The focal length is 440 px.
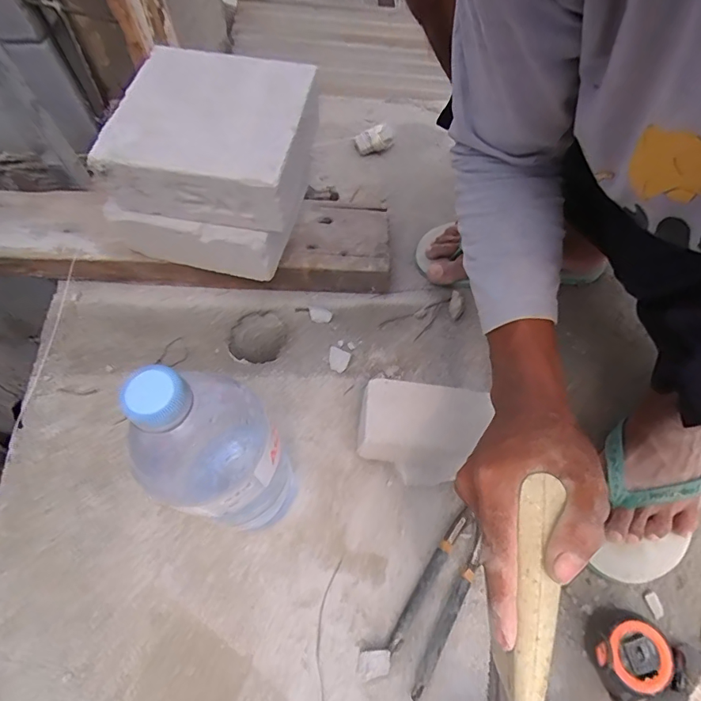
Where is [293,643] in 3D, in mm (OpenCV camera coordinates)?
(-58, 299, 453)

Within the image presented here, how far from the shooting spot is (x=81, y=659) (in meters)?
0.44

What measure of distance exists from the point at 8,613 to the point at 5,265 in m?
0.43

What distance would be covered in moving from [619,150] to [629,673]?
454 mm

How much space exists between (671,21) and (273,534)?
20.26 inches

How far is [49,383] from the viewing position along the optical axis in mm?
569

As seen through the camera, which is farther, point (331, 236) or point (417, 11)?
point (331, 236)

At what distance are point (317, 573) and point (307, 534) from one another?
0.04 m

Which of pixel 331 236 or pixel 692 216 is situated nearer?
pixel 692 216

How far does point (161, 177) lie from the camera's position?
45.7 centimetres

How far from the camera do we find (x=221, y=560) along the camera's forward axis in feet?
1.59

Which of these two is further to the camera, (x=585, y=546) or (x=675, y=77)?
(x=585, y=546)

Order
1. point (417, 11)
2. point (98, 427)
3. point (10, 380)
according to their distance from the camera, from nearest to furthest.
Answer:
point (417, 11), point (98, 427), point (10, 380)

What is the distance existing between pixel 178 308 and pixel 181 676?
16.75 inches

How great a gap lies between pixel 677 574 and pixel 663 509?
0.231 ft

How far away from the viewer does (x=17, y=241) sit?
0.59m

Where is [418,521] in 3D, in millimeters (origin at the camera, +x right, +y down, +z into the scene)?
(78, 196, 509)

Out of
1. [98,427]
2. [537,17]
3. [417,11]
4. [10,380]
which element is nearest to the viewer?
[537,17]

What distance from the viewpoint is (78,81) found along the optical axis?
688 millimetres

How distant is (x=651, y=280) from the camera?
40.1 centimetres

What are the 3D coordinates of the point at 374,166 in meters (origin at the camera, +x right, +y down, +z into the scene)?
(0.040, -0.302, 0.730)

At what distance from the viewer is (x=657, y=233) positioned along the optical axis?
27.9 cm

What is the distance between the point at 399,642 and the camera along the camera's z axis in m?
0.44
